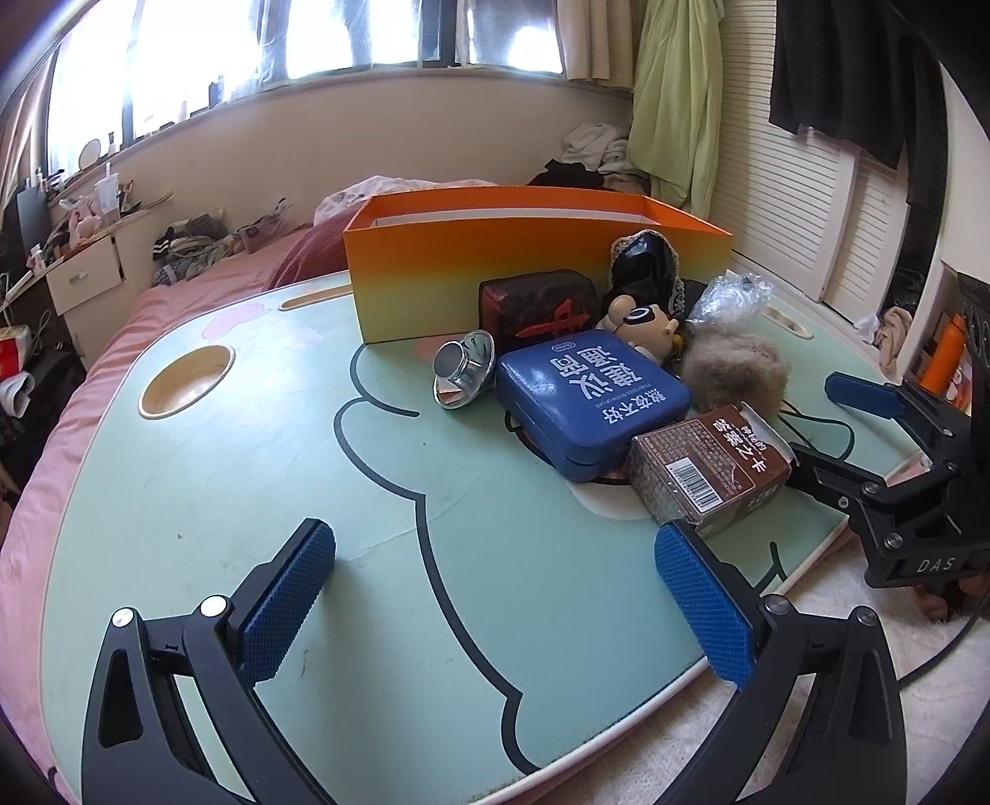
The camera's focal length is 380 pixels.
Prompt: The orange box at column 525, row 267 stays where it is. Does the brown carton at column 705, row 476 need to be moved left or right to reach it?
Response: left

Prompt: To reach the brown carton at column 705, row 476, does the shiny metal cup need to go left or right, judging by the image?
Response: right

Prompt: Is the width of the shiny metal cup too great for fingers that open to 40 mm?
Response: nope

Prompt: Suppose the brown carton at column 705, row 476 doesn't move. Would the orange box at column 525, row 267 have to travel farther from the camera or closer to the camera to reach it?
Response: closer

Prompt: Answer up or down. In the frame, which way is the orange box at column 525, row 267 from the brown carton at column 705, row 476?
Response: up

